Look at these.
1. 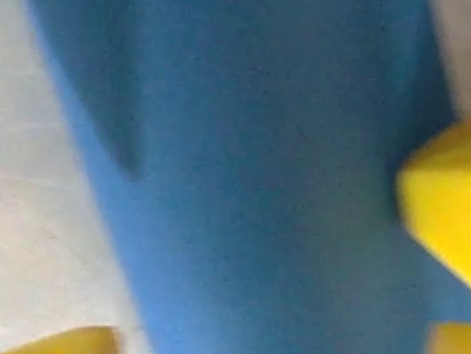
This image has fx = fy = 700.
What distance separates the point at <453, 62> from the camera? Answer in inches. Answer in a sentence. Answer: The distance from the camera to the point at <453, 62> is 6.0 inches.
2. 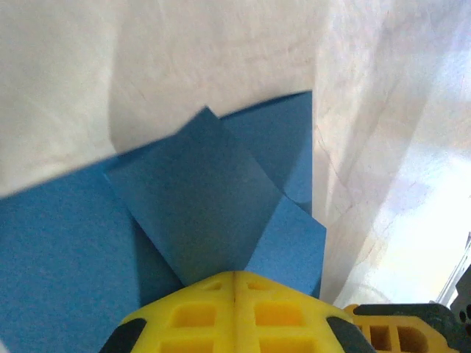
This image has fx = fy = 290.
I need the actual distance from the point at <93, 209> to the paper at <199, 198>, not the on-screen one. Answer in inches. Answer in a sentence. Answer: Going straight from the point at <93, 209> to the paper at <199, 198> covers 1.1 inches.
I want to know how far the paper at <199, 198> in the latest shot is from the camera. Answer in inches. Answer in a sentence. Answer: The range from the camera to the paper at <199, 198> in the latest shot is 3.1 inches.
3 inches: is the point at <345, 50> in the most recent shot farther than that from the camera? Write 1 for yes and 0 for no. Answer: 1
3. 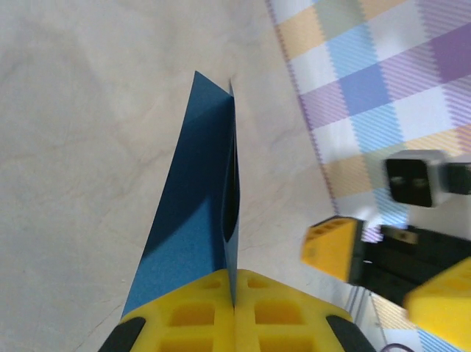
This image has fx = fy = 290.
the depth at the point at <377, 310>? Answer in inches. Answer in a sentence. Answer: The camera is separated from the point at <377, 310> by 28.0 inches.
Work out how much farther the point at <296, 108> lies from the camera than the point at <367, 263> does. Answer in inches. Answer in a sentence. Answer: The point at <296, 108> is farther from the camera than the point at <367, 263> by 13.4 inches.
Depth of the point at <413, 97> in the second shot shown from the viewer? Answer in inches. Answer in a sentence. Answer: The camera depth at the point at <413, 97> in the second shot shown is 6.6 inches.
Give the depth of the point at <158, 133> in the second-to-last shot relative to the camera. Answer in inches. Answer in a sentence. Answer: Looking through the camera, the point at <158, 133> in the second-to-last shot is about 2.5 inches away.
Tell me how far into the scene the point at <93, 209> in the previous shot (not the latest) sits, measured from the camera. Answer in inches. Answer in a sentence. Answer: The point at <93, 209> in the previous shot (not the latest) sits 2.4 inches from the camera.
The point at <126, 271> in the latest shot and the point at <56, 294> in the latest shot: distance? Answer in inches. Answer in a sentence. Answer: The straight-line distance between the point at <126, 271> in the latest shot and the point at <56, 294> in the latest shot is 1.9 inches.
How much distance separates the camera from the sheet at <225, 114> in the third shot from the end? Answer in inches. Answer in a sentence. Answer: The camera is separated from the sheet at <225, 114> in the third shot from the end by 5.0 inches.
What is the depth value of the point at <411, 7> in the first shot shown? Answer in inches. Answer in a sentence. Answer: The point at <411, 7> in the first shot shown sits 5.7 inches from the camera.
